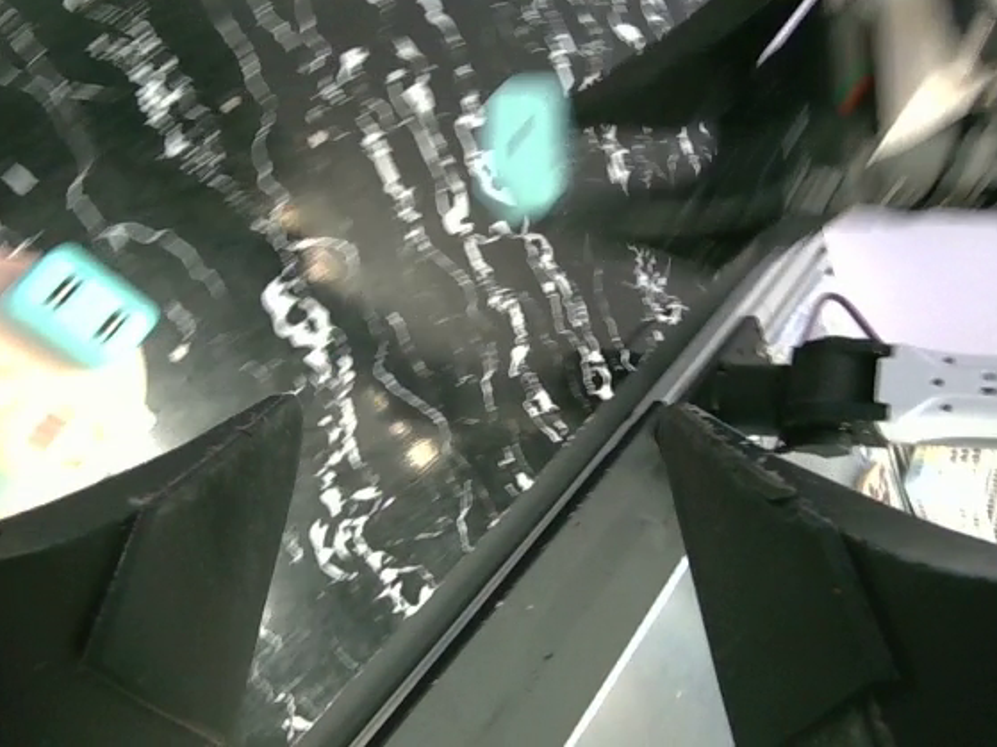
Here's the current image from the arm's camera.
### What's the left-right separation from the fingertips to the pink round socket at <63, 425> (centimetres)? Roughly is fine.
Left by 16 centimetres

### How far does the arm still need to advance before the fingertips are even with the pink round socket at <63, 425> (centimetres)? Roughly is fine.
Approx. 6 centimetres

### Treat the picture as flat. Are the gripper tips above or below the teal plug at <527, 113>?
Below

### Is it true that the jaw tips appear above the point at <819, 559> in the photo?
Yes

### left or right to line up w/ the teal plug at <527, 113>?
Right

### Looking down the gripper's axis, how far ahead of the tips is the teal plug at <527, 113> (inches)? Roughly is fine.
Approx. 6 inches

